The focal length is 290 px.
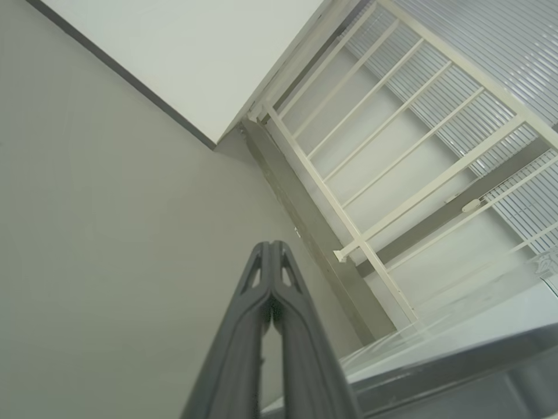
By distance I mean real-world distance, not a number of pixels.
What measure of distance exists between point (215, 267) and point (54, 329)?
484 millimetres

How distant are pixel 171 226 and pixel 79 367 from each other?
489mm

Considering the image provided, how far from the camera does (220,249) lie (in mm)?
1032

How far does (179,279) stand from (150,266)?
3.67 inches

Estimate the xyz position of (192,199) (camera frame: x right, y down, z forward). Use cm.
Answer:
(-33.9, -3.7, 111.5)

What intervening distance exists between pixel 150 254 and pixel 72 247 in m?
0.197

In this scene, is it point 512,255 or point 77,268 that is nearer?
point 77,268

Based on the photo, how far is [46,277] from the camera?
596 mm

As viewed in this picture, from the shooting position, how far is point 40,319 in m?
0.543

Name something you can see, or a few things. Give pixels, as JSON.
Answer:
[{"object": "white metal railing", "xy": [393, 145]}]

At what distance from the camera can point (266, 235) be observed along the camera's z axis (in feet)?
4.230

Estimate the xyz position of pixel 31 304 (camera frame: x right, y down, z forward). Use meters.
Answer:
(-0.511, 0.194, 0.548)

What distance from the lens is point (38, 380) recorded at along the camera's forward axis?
0.482 metres

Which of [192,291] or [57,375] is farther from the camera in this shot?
[192,291]

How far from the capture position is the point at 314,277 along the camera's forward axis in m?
1.258

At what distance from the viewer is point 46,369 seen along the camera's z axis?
19.75 inches

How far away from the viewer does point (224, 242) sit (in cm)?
107.1

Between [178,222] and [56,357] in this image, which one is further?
[178,222]
